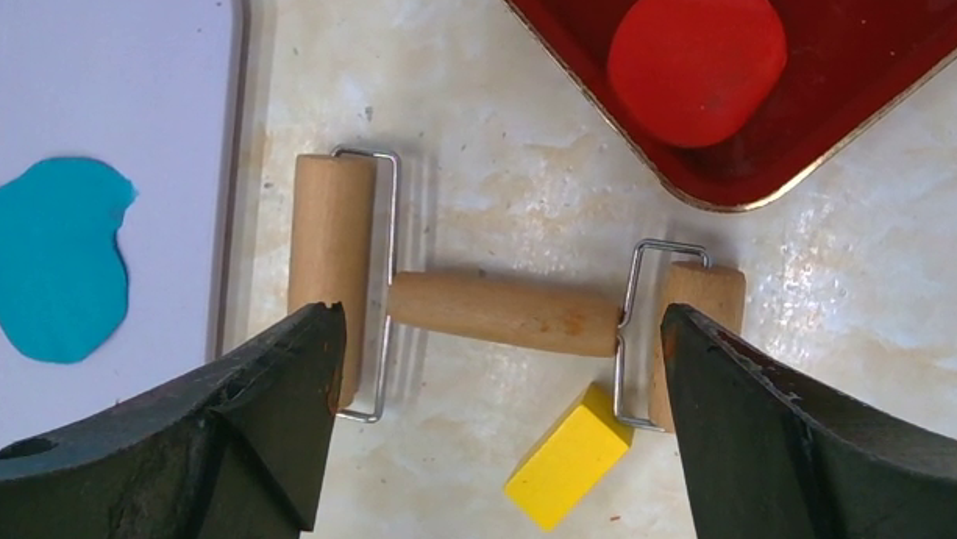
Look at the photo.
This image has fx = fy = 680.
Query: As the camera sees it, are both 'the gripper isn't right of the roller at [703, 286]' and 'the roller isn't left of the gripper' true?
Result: yes
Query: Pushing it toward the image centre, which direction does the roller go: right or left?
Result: left
